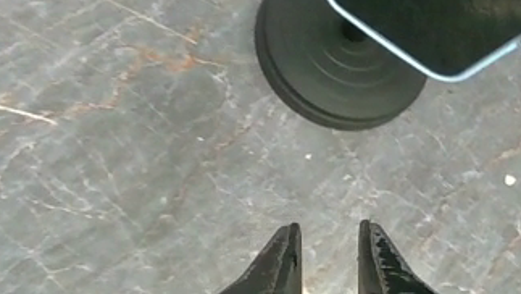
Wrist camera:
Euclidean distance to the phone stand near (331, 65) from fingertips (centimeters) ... 23.4
